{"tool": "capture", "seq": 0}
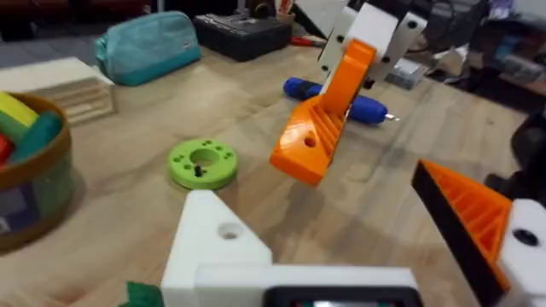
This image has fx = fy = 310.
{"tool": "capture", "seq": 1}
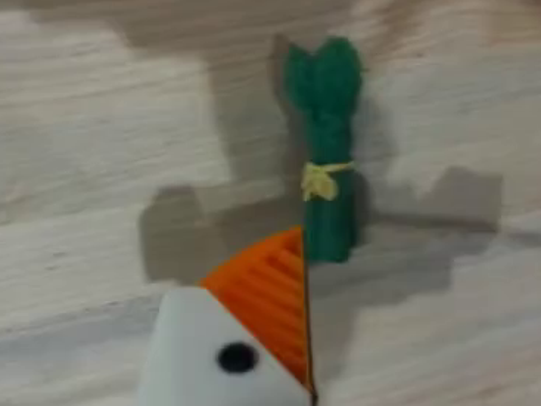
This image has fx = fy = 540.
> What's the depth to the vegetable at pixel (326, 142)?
Looks like 23.4 centimeters.
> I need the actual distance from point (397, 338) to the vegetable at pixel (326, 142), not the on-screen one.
The distance is about 12.9 centimeters.
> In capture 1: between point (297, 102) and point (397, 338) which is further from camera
Point (397, 338) is deeper.
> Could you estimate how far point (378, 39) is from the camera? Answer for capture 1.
Point (378, 39) sits about 24.8 centimeters away.
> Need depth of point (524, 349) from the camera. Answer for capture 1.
The depth is 31.7 centimeters.
